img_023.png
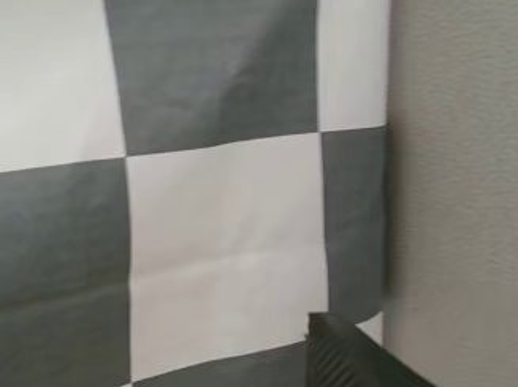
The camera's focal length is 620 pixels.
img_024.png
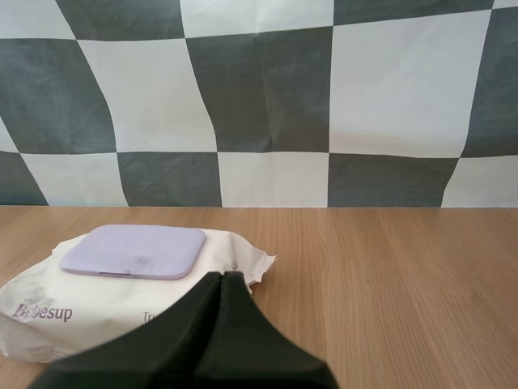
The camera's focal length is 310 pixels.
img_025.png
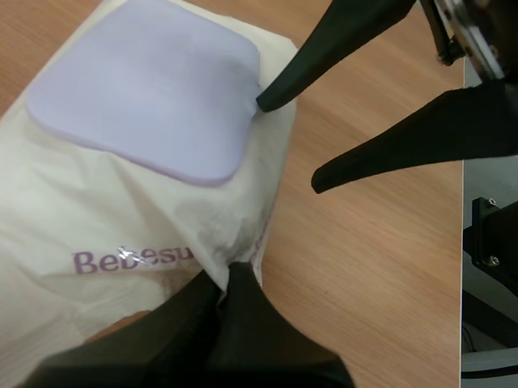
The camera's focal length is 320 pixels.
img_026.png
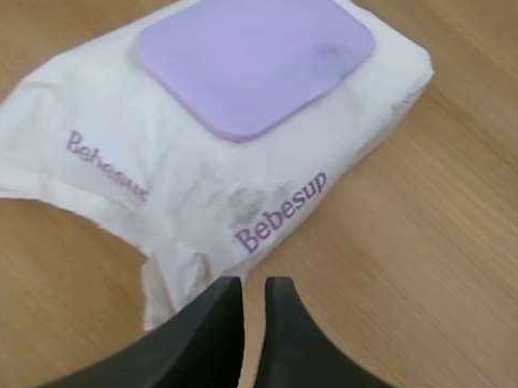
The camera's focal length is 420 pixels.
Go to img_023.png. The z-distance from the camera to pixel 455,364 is 0.495 metres.
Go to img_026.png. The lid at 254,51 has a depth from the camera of 0.179 metres.
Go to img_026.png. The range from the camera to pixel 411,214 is 0.260 metres.
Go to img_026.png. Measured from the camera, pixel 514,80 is 0.350 metres away.
